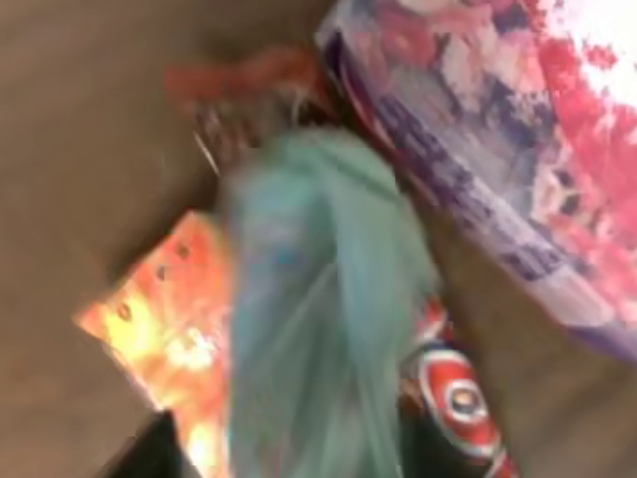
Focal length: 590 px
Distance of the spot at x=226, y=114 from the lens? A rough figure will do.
18 centimetres
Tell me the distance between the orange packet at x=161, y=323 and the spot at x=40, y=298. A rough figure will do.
6 centimetres
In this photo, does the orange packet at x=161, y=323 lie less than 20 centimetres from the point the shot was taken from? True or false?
true
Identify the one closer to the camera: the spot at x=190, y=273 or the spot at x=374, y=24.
the spot at x=374, y=24
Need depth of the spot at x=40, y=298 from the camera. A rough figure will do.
20 centimetres
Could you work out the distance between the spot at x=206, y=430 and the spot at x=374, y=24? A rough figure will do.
11 centimetres
